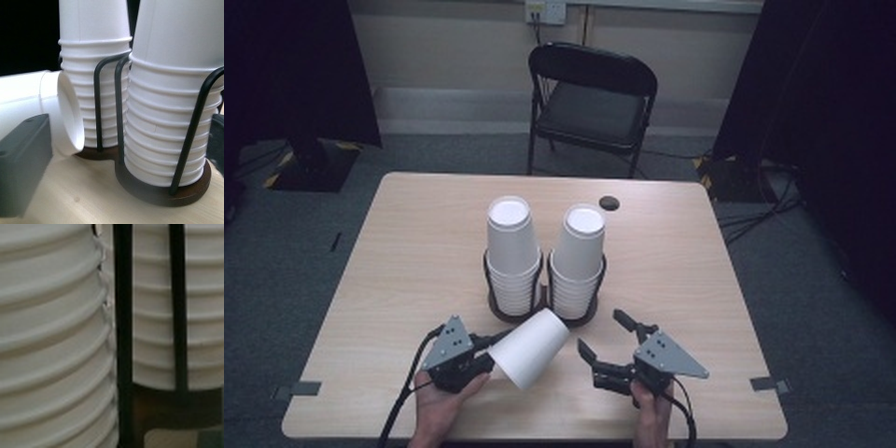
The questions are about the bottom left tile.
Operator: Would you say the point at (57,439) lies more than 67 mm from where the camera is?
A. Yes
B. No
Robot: A. Yes
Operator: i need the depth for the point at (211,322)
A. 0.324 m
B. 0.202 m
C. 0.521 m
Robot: B. 0.202 m
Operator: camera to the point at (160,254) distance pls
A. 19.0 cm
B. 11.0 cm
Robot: A. 19.0 cm
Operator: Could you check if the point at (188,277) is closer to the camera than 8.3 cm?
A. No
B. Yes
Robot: A. No
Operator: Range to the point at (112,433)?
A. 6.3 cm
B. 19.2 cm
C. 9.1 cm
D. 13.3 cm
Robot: B. 19.2 cm
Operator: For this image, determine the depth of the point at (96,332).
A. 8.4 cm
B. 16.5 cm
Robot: B. 16.5 cm
